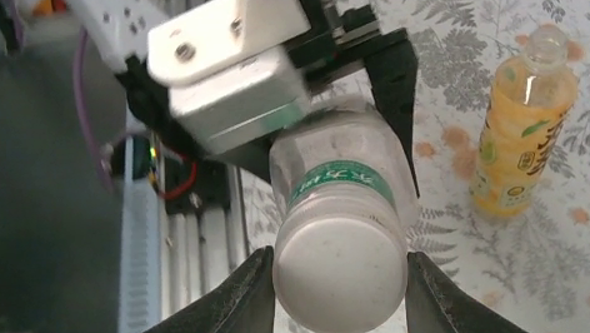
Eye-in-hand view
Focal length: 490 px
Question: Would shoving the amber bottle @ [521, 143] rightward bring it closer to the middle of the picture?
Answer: no

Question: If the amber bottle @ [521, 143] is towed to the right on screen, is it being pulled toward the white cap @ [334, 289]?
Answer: no

